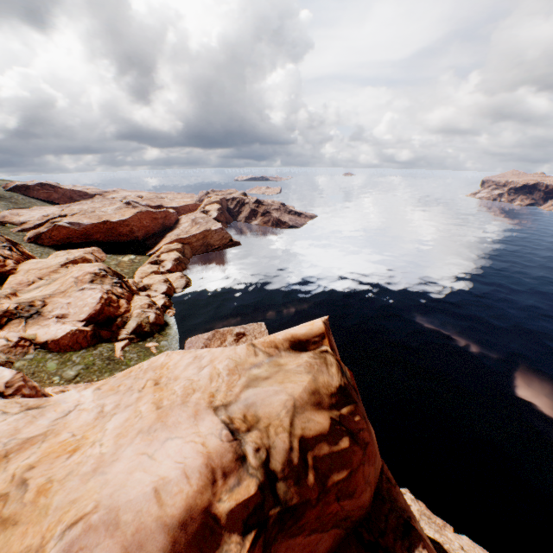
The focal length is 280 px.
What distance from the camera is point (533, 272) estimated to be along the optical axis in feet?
229

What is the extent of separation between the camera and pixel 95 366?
3562cm

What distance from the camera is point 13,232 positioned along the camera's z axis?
226 ft

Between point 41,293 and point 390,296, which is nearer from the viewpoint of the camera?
point 41,293

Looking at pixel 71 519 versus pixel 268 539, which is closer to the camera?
pixel 71 519

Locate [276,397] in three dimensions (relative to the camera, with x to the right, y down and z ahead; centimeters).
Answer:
(-2, 491, 1119)

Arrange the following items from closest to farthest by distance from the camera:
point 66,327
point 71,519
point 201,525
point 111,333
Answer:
point 71,519
point 201,525
point 66,327
point 111,333

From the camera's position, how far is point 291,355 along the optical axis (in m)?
13.3

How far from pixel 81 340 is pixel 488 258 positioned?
9721 cm

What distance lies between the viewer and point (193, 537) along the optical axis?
710 centimetres

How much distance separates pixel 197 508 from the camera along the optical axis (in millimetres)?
7543

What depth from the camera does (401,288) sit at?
62188mm

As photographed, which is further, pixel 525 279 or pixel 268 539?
pixel 525 279

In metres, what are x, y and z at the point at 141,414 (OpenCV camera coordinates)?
(-5.00, 5.10, 10.23)

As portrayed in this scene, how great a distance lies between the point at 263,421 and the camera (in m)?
10.2

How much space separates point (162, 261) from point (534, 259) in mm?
101439

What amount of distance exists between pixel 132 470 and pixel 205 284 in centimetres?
5719

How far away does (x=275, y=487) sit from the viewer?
8680mm

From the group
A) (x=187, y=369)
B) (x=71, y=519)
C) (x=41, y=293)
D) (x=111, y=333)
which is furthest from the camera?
(x=41, y=293)

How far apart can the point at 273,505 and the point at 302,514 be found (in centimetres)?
134

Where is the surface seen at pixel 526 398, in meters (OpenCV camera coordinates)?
(31.32, 15.31, 34.62)

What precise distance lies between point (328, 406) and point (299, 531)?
13.8 ft

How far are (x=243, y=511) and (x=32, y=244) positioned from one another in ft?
272
